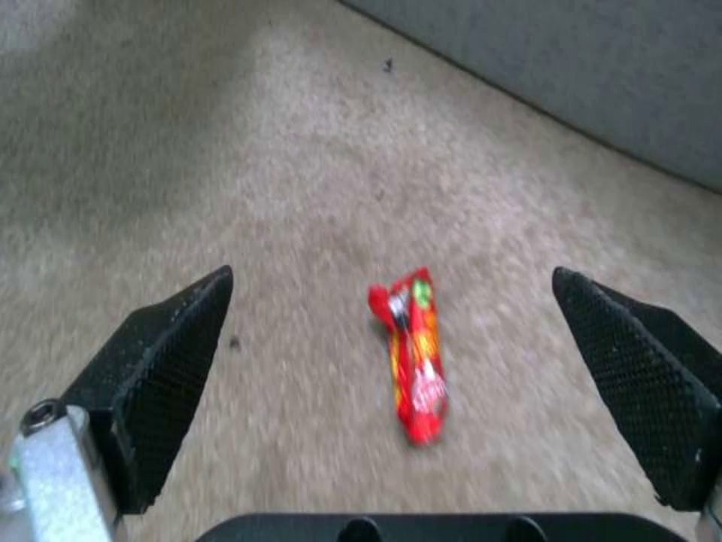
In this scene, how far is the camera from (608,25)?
0.27 meters

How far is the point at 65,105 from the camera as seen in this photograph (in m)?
0.26

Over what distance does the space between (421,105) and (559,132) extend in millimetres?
121

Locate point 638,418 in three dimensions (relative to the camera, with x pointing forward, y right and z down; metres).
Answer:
(0.084, 0.063, 0.026)

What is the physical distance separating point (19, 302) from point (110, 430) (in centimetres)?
19.5

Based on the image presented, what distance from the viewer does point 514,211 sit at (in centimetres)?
27.4

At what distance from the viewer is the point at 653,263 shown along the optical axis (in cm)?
27.0

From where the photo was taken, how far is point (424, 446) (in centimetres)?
19.4

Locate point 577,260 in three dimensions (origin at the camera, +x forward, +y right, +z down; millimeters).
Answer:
(262, 153, -5)

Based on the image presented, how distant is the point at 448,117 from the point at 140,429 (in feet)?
0.95

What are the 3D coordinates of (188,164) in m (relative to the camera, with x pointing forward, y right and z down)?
(0.258, -0.123, -0.056)

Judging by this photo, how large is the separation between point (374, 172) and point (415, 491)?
0.544ft

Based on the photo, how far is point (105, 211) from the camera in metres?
0.23

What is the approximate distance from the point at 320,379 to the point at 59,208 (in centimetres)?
18.2

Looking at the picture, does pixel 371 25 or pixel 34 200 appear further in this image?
pixel 371 25

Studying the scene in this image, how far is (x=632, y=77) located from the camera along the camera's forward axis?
281 millimetres

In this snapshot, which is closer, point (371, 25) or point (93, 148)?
point (93, 148)

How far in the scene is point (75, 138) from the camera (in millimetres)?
251

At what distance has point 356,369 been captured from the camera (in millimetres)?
208

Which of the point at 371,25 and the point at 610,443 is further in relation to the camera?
the point at 371,25

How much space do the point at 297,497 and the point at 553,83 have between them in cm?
30.4
